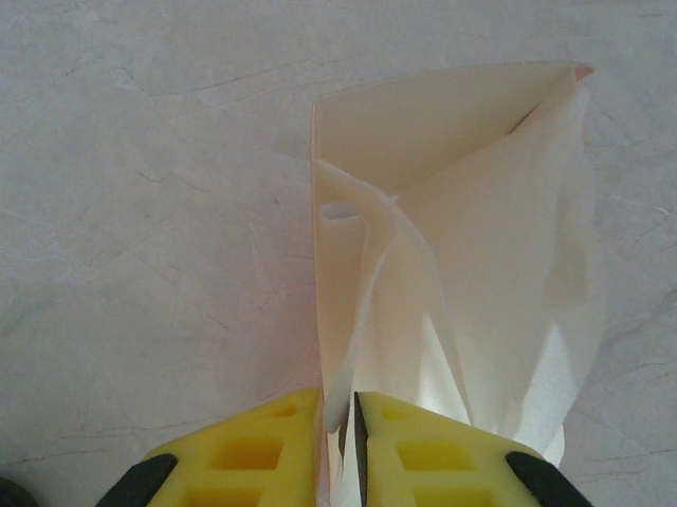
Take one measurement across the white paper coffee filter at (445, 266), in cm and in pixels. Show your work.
True size ≈ 12.7 cm
Edge pixels: (316, 272), (599, 260)
Apparent size = √((599 − 316)² + (272 − 260)²) = 283 px
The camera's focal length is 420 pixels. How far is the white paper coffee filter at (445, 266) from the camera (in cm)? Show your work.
Depth = focal length × true size ÷ apparent size = 420 × 12.7 ÷ 283 = 18.8 cm
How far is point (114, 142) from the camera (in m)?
0.184
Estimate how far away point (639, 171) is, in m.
0.192
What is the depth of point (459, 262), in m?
0.183
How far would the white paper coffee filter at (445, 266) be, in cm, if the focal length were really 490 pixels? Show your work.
Depth = focal length × true size ÷ apparent size = 490 × 12.7 ÷ 283 = 22.0 cm
